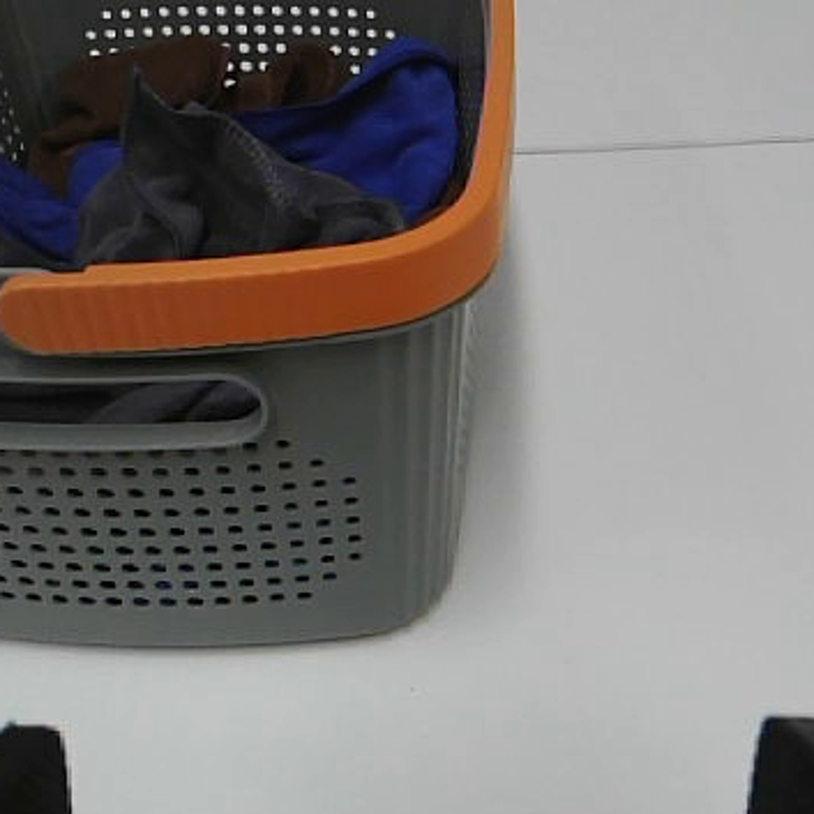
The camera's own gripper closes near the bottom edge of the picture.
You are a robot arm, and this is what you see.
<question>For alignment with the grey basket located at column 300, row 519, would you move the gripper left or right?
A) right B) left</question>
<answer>B</answer>
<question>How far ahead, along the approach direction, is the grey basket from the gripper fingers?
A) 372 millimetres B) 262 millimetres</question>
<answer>B</answer>
